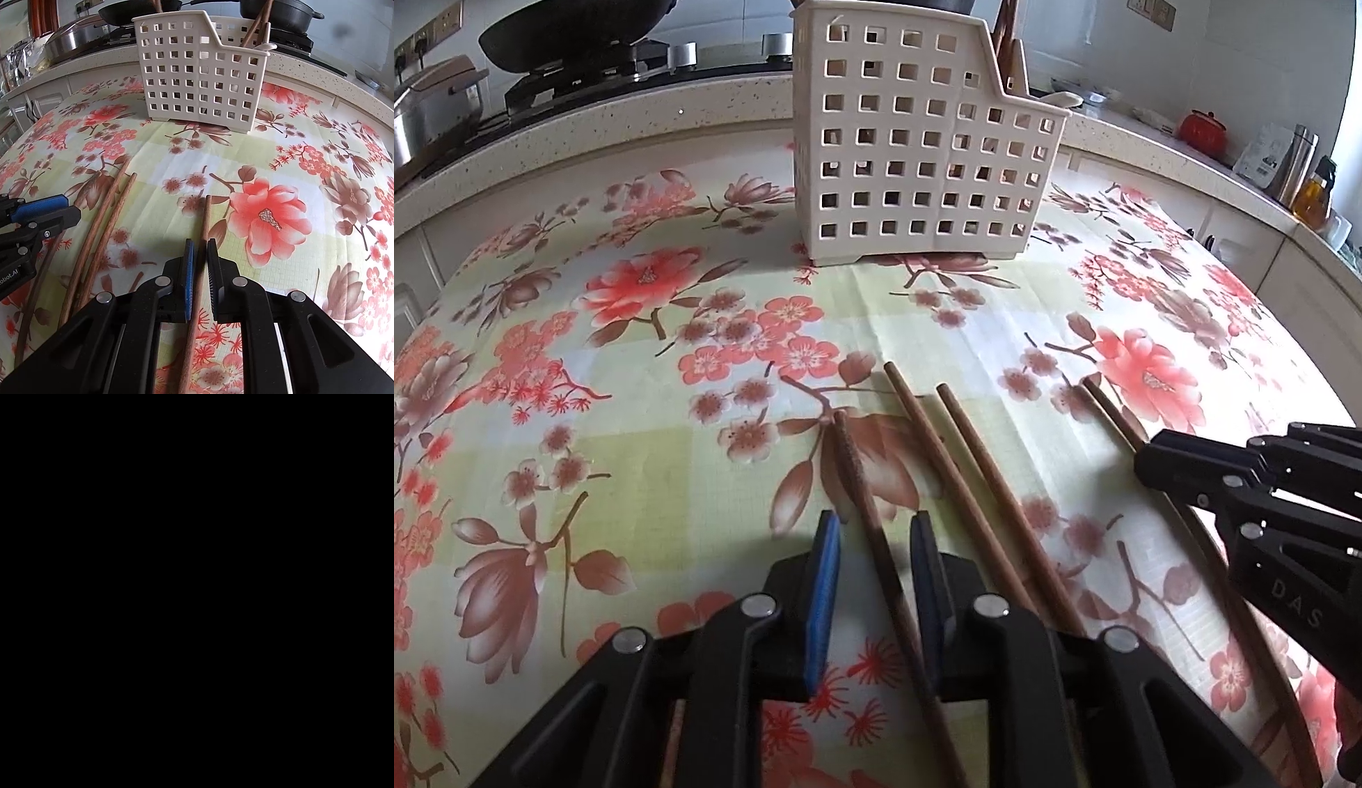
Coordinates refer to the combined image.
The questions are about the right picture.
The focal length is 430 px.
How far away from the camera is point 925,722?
3.63 inches

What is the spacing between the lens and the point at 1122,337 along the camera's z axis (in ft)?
0.73

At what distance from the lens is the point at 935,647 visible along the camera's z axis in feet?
0.23

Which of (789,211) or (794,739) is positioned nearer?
(794,739)

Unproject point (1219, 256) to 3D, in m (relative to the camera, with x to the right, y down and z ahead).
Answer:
(0.591, -0.251, 0.543)

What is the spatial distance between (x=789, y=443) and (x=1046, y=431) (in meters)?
0.10

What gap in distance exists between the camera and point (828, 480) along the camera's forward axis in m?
0.14

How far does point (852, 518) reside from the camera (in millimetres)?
135

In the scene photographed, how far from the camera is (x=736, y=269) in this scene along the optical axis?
23.0 cm

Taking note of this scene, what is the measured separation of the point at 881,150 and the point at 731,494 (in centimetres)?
17.3

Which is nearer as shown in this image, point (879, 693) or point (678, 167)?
point (879, 693)

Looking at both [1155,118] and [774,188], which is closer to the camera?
[774,188]

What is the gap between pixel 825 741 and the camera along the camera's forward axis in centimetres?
8.7

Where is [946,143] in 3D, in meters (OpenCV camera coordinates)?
(0.035, -0.130, 0.194)

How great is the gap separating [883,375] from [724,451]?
73mm

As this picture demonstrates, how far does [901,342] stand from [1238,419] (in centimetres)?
20.7

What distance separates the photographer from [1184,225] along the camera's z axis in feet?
1.60
